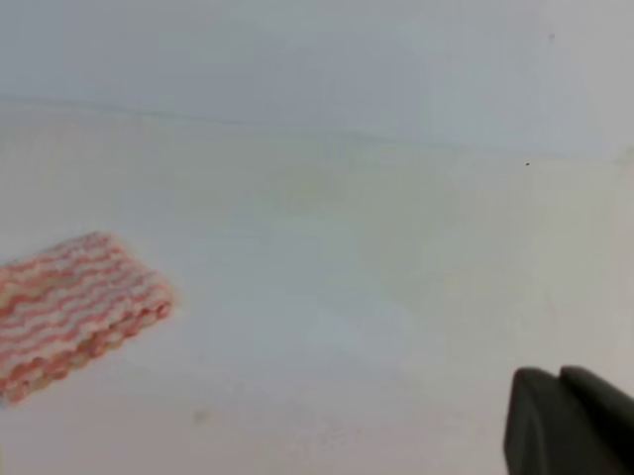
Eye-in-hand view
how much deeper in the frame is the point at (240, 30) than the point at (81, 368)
0.209 metres.
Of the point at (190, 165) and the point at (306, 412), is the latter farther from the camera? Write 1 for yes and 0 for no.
0
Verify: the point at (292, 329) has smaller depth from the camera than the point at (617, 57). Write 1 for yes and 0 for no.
1
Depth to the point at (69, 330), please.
0.321 metres.
